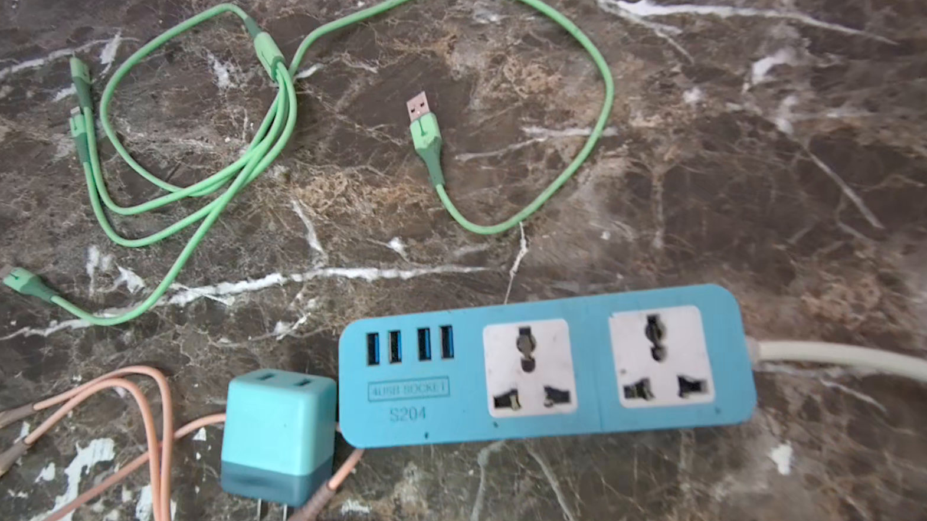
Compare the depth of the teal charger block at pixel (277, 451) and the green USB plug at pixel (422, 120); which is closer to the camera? the teal charger block
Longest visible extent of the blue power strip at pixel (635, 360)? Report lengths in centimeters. 15.9 cm
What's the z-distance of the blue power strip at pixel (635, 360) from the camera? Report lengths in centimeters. 15.1 cm
